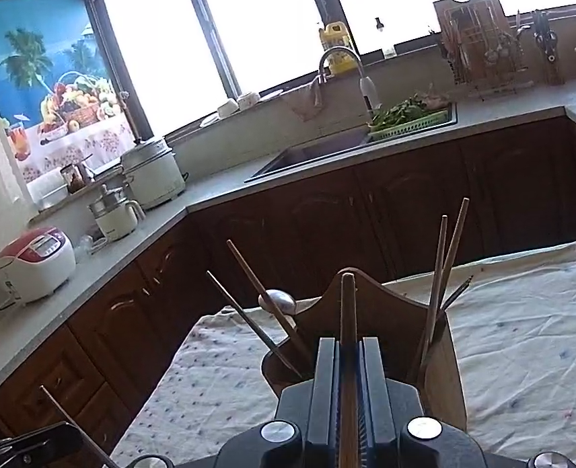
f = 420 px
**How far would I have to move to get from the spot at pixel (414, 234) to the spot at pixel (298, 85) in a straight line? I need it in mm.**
1052

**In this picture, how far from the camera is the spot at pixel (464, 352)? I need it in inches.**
16.9

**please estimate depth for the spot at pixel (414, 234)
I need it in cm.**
136.0

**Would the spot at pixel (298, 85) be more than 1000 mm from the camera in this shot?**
yes

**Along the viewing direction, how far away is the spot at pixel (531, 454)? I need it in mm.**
274

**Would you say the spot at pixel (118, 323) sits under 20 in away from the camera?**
no

